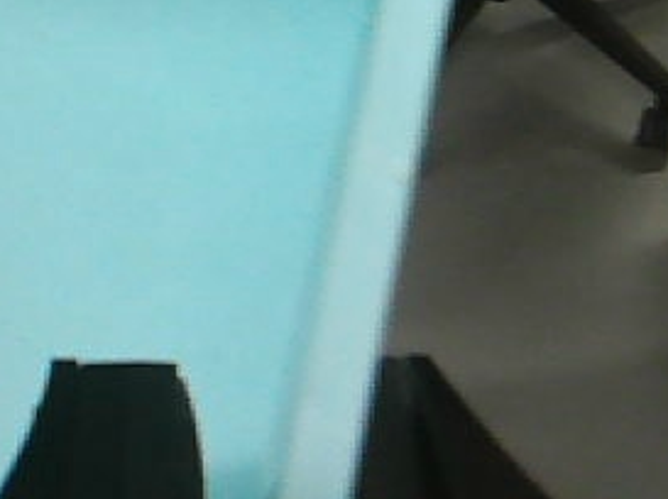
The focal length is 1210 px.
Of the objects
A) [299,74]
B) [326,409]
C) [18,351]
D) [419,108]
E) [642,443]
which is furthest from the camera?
[642,443]

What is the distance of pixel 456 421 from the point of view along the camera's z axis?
10.5 cm

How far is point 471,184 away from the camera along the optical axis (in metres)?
1.623

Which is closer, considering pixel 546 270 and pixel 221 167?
pixel 221 167

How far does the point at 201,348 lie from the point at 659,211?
4.854 feet

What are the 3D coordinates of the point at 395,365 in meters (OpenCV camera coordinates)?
(0.006, 0.011, 0.118)

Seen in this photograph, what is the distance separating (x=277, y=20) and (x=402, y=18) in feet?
0.284

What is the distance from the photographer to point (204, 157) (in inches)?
8.22

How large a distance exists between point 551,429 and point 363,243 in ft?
4.375

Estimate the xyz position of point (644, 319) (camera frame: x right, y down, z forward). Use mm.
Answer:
(370, 81, 1517)

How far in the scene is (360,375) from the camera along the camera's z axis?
0.116 m

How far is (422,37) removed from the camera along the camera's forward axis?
0.143 meters

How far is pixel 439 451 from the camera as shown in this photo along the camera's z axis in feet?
0.325

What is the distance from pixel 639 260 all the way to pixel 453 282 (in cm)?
23.5

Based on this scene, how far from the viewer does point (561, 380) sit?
4.788ft

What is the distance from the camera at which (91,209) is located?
0.199 meters

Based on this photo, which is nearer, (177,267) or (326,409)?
(326,409)

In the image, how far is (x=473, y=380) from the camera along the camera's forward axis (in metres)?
1.447

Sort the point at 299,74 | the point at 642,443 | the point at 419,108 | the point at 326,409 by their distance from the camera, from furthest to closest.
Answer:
the point at 642,443 → the point at 299,74 → the point at 419,108 → the point at 326,409

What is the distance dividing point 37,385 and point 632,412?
1321 mm

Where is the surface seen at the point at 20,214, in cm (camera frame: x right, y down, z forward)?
(-5.2, -0.6, 19.8)

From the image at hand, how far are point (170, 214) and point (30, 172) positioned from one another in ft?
0.082

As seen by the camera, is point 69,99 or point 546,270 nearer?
point 69,99
